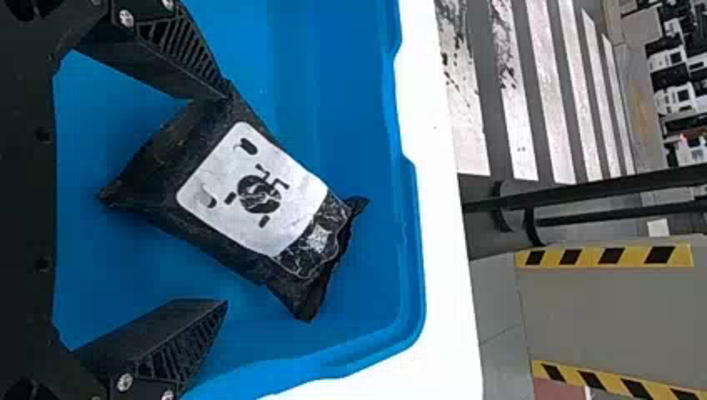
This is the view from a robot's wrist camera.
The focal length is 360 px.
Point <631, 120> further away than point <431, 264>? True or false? True.
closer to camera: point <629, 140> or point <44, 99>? Point <44, 99>.
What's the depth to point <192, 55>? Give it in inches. Approximately 6.0 inches.
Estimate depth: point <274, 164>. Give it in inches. Approximately 7.6 inches.
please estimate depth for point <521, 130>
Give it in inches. Approximately 99.9 inches.
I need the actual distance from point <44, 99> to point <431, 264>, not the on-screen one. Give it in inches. Approximately 13.0 inches.
